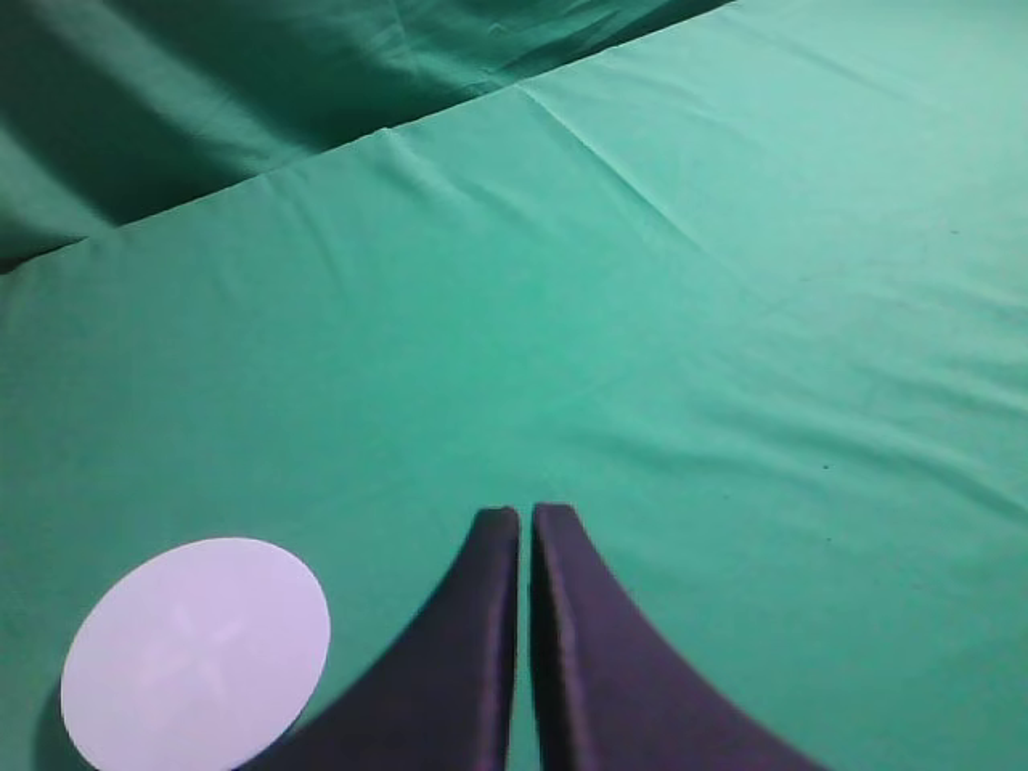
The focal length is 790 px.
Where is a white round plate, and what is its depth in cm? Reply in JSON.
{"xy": [195, 662], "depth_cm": 36.6}
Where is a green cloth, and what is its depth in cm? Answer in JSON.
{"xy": [691, 285], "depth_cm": 50.4}
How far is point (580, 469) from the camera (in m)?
0.42
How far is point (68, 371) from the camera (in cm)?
53.0
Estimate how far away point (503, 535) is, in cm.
10.4
